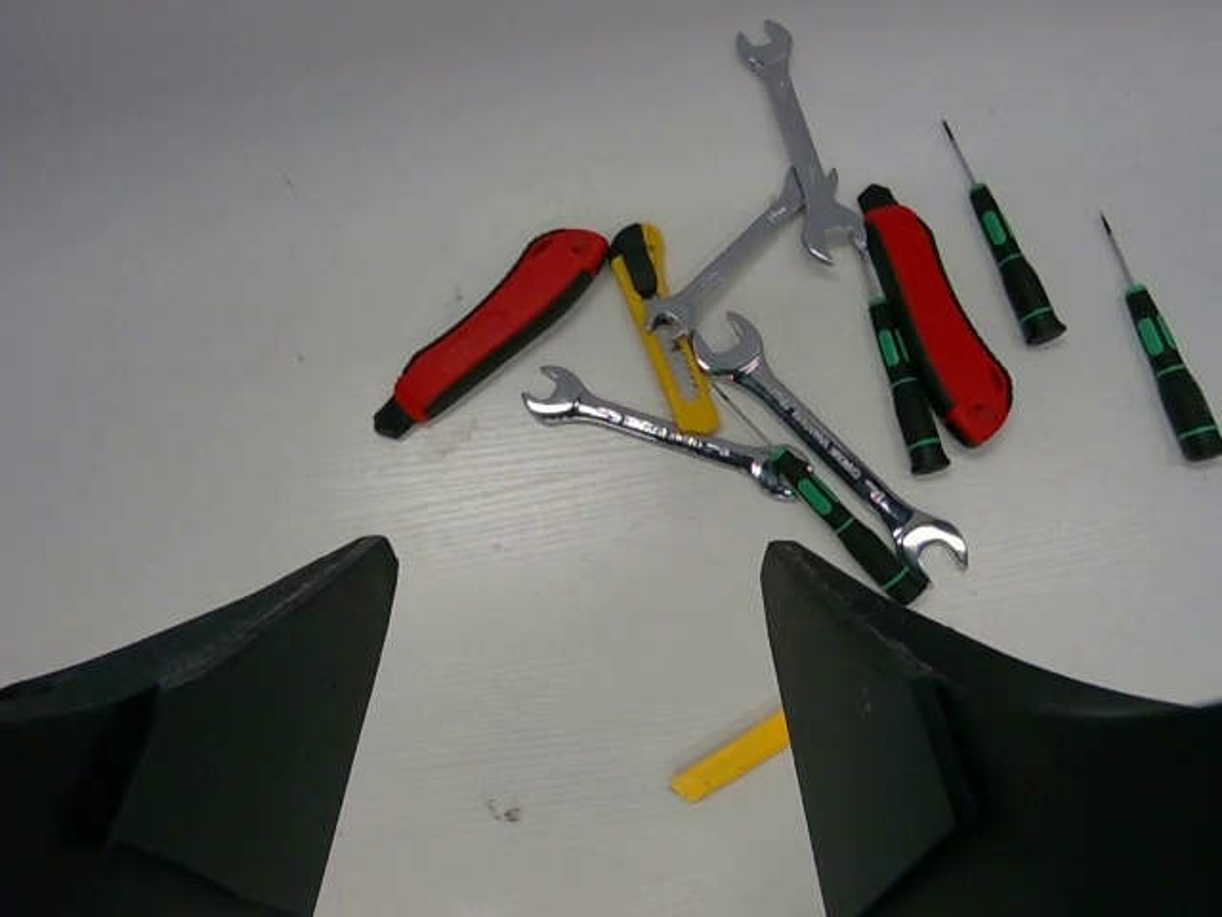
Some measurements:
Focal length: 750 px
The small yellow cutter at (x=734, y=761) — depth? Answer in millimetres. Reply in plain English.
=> The z-distance from the camera to the small yellow cutter at (x=734, y=761) is 349 mm.
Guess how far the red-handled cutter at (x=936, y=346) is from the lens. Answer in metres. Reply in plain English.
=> The distance from the camera to the red-handled cutter at (x=936, y=346) is 0.381 m.
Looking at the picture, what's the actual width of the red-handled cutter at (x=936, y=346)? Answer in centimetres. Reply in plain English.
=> To fit around the red-handled cutter at (x=936, y=346), the fingers should spread 3.4 cm.
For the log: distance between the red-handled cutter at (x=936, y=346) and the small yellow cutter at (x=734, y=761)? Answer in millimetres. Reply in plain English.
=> The small yellow cutter at (x=734, y=761) lies at a distance from the red-handled cutter at (x=936, y=346) of about 230 mm.
